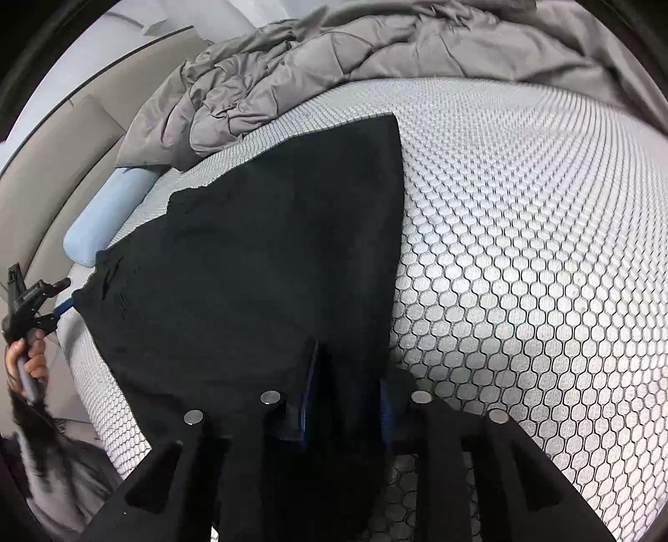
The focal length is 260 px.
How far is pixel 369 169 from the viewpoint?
0.473 feet

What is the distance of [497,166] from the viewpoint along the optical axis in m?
0.120

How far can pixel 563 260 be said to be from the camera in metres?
0.080

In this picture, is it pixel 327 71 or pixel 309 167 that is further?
pixel 327 71

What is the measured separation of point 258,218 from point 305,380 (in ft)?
0.383

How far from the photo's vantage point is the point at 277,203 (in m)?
0.158

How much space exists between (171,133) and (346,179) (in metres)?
0.570

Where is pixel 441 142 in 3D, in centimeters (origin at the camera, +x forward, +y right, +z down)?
(14.9, 6.9, -9.8)

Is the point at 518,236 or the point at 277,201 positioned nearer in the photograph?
the point at 518,236

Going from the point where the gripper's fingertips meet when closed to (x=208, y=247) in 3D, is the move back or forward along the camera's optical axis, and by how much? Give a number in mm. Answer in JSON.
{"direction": "forward", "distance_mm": 38}

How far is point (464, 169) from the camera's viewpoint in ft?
0.417

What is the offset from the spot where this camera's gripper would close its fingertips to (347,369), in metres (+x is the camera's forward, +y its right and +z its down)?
(-0.036, 0.001, -0.005)

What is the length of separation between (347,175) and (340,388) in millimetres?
121

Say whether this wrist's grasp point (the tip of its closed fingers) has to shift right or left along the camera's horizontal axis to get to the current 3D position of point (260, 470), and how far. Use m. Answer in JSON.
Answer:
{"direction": "left", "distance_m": 0.019}

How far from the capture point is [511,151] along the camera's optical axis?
123mm

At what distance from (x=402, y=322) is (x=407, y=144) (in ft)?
0.433

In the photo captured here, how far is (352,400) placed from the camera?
8.8cm

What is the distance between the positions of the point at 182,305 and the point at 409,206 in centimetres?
15.3

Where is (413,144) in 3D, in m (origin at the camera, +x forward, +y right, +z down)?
(0.157, 0.050, -0.099)

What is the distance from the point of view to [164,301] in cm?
15.7

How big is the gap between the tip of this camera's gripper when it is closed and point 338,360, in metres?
0.034

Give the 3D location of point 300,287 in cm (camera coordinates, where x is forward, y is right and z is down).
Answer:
(11.9, -1.9, 0.1)

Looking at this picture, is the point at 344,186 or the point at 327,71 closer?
the point at 344,186

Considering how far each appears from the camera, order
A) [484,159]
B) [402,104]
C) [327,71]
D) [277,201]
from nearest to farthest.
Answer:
[484,159]
[277,201]
[402,104]
[327,71]

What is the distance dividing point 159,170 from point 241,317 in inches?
28.55

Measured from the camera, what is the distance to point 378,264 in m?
0.110

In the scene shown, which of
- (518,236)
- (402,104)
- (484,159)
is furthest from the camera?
(402,104)
